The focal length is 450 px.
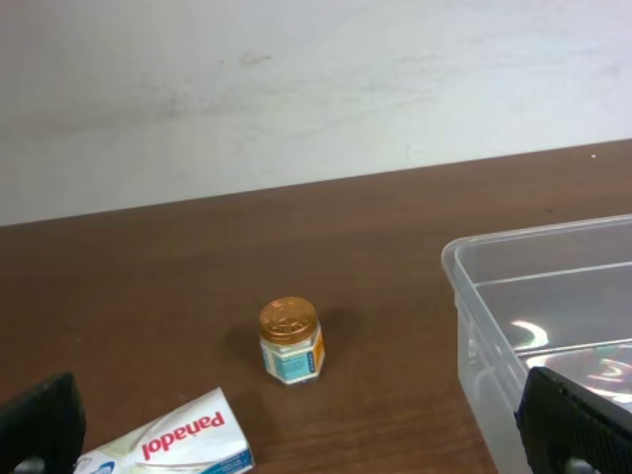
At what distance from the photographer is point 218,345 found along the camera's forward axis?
1.215 feet

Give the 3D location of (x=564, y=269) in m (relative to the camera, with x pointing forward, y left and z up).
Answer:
(0.287, -0.156, -0.021)

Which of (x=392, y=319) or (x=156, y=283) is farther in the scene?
(x=156, y=283)

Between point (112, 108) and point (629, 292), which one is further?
point (112, 108)

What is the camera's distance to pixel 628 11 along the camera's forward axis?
565mm

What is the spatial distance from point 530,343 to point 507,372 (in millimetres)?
140

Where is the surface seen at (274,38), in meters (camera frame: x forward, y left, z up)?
(0.555, 0.052, 0.245)

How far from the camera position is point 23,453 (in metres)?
0.07

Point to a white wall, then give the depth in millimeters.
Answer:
(275,78), 577 millimeters

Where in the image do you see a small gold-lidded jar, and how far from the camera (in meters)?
(292, 340), 0.305 meters

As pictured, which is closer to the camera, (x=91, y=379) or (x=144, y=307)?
(x=91, y=379)

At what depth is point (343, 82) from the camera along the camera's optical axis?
1.916 ft

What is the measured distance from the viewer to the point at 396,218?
521 millimetres

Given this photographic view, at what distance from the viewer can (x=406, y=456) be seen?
0.869 ft

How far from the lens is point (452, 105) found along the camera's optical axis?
0.61 m

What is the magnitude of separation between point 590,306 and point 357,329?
0.539ft

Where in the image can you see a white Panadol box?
(168, 444)

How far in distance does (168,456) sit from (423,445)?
14.8 cm

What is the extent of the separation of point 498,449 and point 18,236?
0.64 metres

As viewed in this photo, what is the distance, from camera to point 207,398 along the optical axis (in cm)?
28.8
